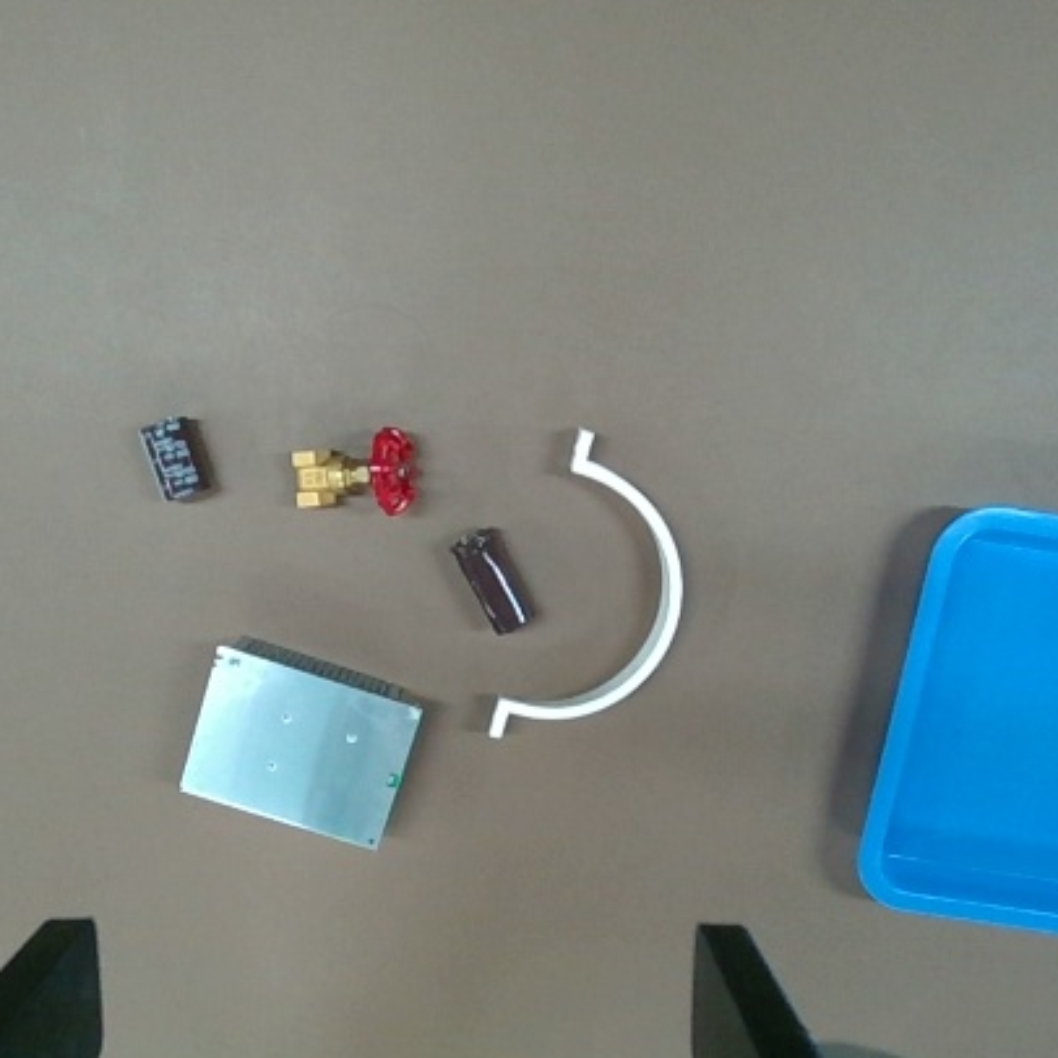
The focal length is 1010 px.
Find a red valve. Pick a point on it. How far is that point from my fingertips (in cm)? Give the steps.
Where the fingertips would meet: pixel (395, 979), depth ≈ 16.4 cm
Red valve: pixel (389, 454), depth ≈ 58.8 cm
Ahead = object depth - fingertip depth = 58.8 - 16.4 = 42.4 cm
Right of the fingertips ≈ -3.0 cm
Down from the fingertips ≈ -14.5 cm
Total distance = √(ahead² + right² + down²) = √(42.4² + (-3.0)² + (-14.5)²) = 44.9 cm
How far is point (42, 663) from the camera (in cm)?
65.4
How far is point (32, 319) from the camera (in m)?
0.615
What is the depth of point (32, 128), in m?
0.595
